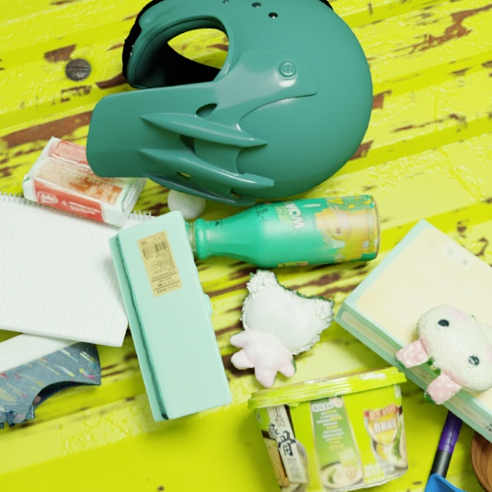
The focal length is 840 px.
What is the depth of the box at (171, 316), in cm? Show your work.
Opposite edges: (146, 220), (196, 413)
Physical size ≈ 18.9 cm
Size in pixels = √((196 − 146)² + (413 − 220)²) = 199 px
Distance from the camera = focal length × physical size / size in pixels = 840 × 18.9 / 199 = 79.8 cm
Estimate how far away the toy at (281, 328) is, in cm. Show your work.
Opposite edges: (312, 297), (266, 387)
Physical size ≈ 10.2 cm
Size in pixels = √((312 − 266)² + (387 − 297)²) = 101 px
Distance from the camera = focal length × physical size / size in pixels = 840 × 10.2 / 101 = 84.8 cm
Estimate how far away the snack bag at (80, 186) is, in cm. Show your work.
Opposite edges: (32, 165), (135, 204)
Physical size ≈ 11.6 cm
Size in pixels = √((135 − 32)² + (204 − 165)²) = 110 px
Distance from the camera = focal length × physical size / size in pixels = 840 × 11.6 / 110 = 88.6 cm
